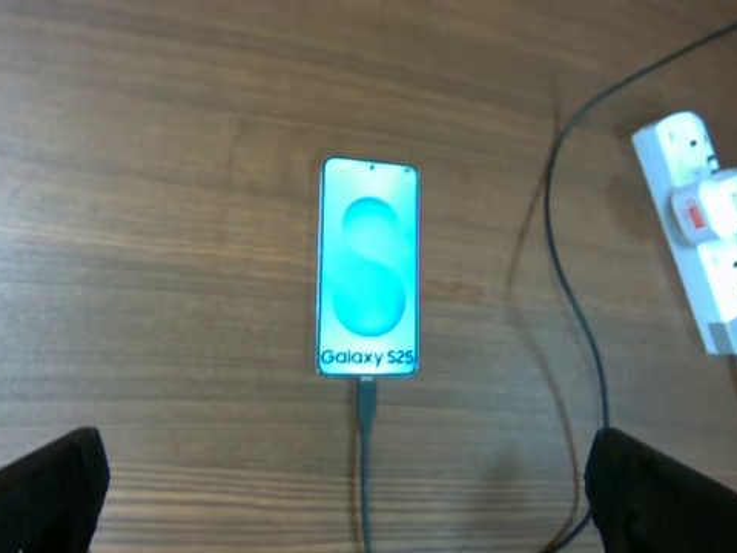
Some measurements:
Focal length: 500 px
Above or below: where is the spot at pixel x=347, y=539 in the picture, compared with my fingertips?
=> The spot at pixel x=347, y=539 appears below the fingertips in the picture.
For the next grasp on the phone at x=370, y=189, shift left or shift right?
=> I'm going with right.
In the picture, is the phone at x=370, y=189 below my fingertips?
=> No.
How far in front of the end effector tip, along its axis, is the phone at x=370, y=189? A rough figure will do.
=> Something like 26 centimetres.
